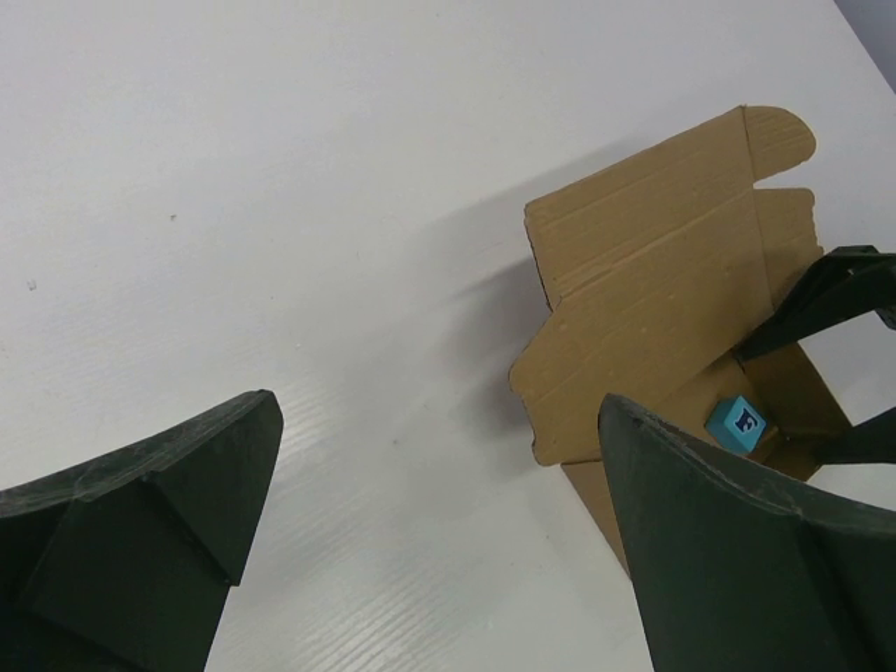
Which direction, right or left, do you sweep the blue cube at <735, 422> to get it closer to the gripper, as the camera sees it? Left.
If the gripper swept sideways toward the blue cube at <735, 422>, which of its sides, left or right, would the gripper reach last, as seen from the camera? Right.
